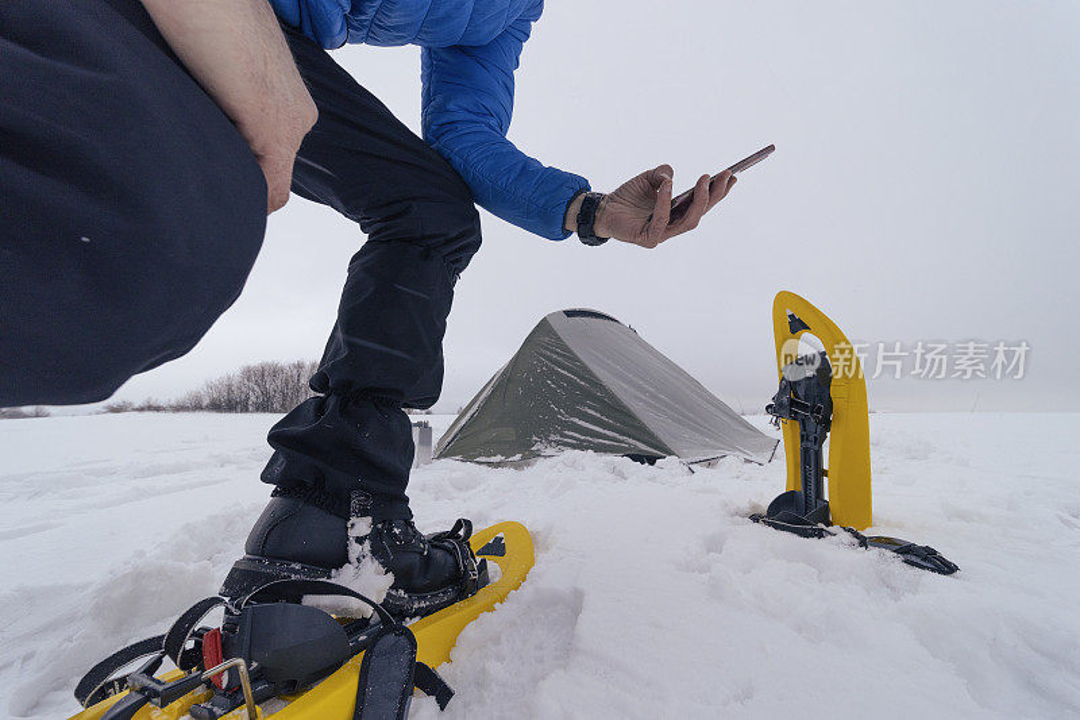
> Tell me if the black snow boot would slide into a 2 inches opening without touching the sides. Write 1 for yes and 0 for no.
0
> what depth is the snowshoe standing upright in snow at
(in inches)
approx. 42.4 inches
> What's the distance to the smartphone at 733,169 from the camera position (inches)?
approx. 25.8 inches
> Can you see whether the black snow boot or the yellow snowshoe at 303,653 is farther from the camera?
the black snow boot
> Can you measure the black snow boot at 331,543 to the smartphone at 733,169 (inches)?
approx. 23.8 inches
